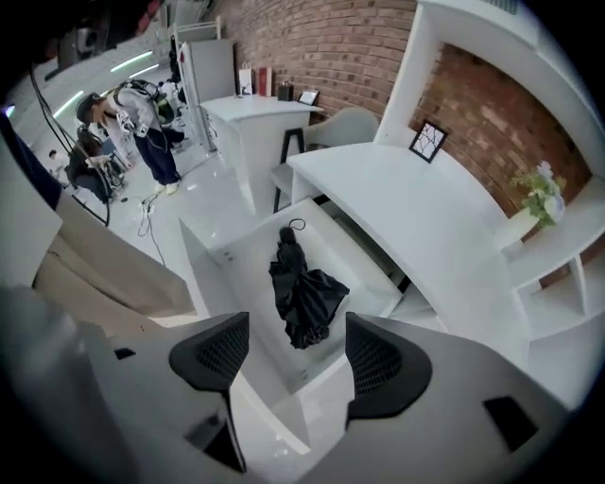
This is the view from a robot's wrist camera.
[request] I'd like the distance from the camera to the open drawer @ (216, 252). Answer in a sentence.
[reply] The open drawer @ (216, 252) is at a depth of 0.309 m.
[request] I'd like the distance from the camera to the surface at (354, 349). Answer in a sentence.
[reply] The surface at (354, 349) is at a depth of 0.074 m.
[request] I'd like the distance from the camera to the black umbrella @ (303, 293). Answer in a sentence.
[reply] The black umbrella @ (303, 293) is at a depth of 0.282 m.
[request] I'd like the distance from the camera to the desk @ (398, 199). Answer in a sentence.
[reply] The desk @ (398, 199) is at a depth of 0.248 m.
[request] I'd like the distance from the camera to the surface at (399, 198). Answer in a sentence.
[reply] The surface at (399, 198) is at a depth of 0.250 m.
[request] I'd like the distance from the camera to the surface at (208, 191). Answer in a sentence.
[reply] The surface at (208, 191) is at a depth of 1.339 m.
